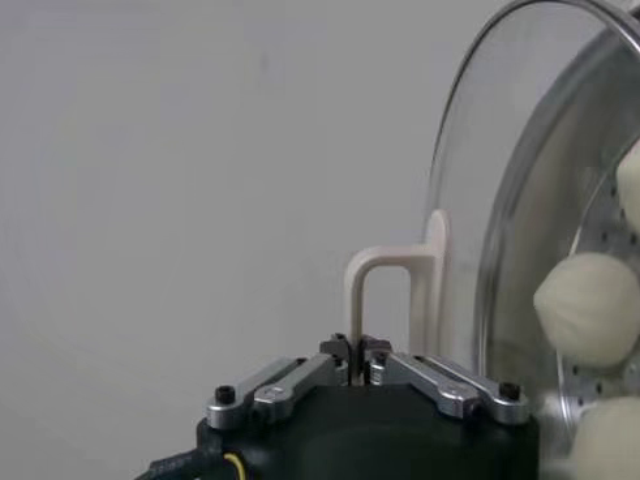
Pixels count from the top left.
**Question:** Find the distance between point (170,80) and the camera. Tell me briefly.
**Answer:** The z-distance from the camera to point (170,80) is 20.5 in.

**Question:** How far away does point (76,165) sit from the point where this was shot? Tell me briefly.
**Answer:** The estimated depth of point (76,165) from the camera is 20.7 in.

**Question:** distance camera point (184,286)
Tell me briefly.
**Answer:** Measured from the camera, point (184,286) is 21.0 in away.

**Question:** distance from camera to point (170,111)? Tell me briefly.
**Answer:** The depth of point (170,111) is 20.6 in.

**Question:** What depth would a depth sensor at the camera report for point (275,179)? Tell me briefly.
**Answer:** From where the picture was taken, point (275,179) is about 20.8 in away.

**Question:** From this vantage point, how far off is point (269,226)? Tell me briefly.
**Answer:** From where the picture was taken, point (269,226) is about 20.9 in away.

